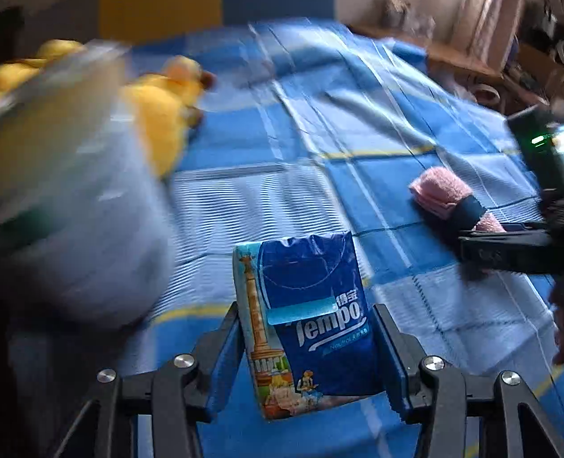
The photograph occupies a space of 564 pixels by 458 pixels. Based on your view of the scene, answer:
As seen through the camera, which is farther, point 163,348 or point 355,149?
point 355,149

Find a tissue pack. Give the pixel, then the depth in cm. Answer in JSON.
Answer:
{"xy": [305, 321], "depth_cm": 9.2}

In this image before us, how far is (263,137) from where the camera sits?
326mm

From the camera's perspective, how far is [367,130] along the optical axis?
0.34 m

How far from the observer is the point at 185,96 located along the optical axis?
244mm

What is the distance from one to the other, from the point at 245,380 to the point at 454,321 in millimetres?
164

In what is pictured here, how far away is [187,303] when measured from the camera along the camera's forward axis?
18.7 cm

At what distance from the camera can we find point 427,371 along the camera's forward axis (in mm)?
63

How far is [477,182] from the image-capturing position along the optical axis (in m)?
0.29

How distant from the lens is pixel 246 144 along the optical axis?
1.035 feet

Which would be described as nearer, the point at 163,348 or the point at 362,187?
the point at 163,348

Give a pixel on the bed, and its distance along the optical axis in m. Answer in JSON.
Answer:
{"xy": [333, 125], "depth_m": 0.347}

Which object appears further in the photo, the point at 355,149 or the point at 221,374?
the point at 355,149

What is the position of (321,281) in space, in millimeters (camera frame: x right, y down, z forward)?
(14, 19, 96)

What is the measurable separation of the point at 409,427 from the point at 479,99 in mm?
1189

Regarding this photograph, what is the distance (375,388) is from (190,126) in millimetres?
345

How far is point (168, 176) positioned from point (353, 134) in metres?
0.23

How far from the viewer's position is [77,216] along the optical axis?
0.342 ft

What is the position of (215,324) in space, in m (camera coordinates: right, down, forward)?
(-0.047, 0.065, 0.178)
